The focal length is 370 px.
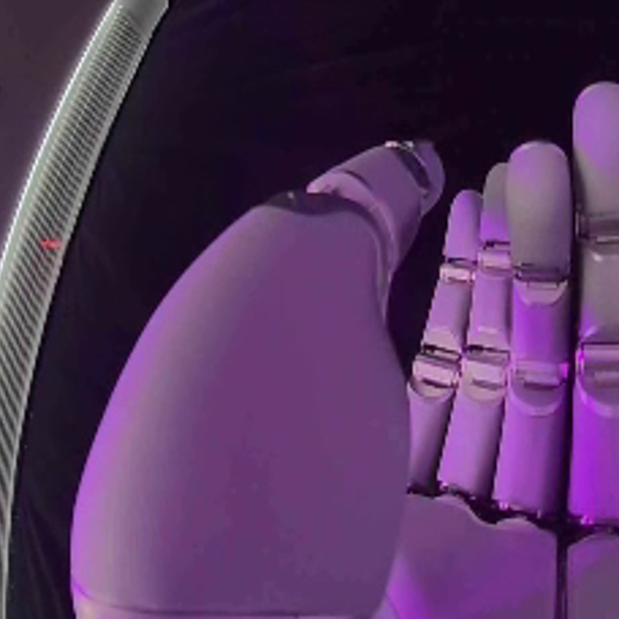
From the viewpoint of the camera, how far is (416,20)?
2.361ft

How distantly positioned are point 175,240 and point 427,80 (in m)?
0.698

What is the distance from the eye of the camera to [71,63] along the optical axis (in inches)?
47.62

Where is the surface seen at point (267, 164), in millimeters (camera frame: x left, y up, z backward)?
(103, 271, -834)

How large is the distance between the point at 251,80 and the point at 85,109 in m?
0.810

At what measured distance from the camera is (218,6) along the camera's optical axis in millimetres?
1144

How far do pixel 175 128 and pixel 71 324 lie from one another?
2.076 feet

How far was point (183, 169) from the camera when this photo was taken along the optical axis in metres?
0.990

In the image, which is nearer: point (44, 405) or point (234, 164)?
point (234, 164)

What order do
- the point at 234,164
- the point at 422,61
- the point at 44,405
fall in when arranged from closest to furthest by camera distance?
the point at 422,61, the point at 234,164, the point at 44,405

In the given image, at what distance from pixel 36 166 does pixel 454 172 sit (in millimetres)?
1447

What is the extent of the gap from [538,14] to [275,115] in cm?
64.8

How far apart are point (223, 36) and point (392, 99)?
0.691m

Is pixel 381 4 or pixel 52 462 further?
pixel 52 462

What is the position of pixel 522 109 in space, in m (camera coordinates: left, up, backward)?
(-0.393, 0.299, -0.565)

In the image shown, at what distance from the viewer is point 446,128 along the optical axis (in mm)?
633

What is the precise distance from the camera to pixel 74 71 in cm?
122.0

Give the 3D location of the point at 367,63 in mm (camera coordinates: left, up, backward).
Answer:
(-125, 452, -758)

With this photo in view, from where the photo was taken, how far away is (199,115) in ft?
3.332

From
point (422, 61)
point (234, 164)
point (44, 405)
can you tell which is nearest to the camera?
point (422, 61)

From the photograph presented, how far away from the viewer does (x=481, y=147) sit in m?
0.593

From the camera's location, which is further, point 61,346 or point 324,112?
point 61,346

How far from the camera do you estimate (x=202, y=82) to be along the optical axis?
1054mm
